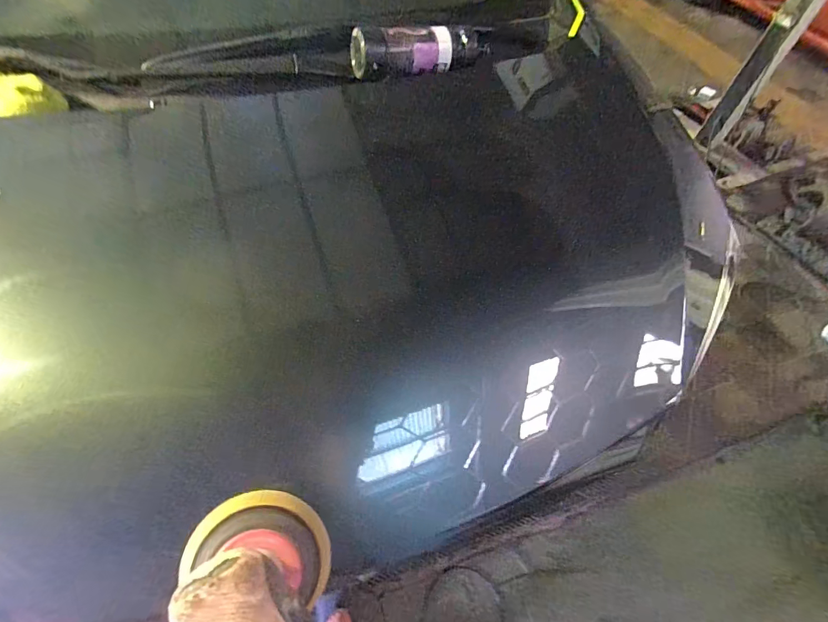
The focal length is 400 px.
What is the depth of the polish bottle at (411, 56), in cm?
75.2
